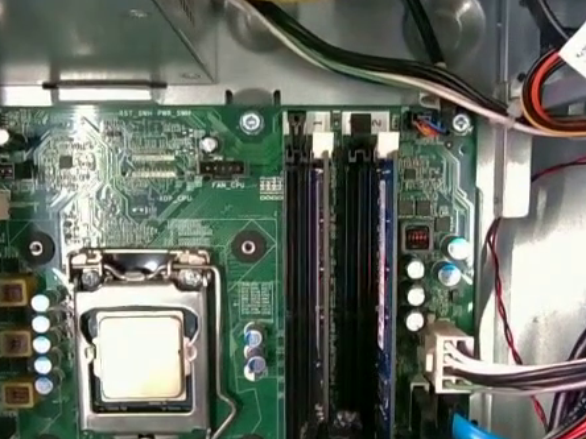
[request] Less than 0.23 m from the camera: is that where the spot at (314,384) is?
[reply] Yes.
[request] 0.12 m — is the spot at (333,310) closer than that to the camera?
[reply] No.
[request] For the log: distance between the spot at (324,244) and the spot at (309,112) (m)?
[reply] 0.046 m.
[request] Camera distance of the spot at (78,421) (m)?
[reply] 0.188 m.
[request] Camera distance of the spot at (309,112) (m)?
[reply] 0.182 m.
[request] How far does the spot at (349,183) lie from the point of view of this shot (m)?
[reply] 0.176 m.
[request] How much distance separates the camera from the spot at (133,125) (m)?
[reply] 0.183 m.
[request] What depth does the camera see the spot at (324,244) at (m)?
[reply] 0.180 m.
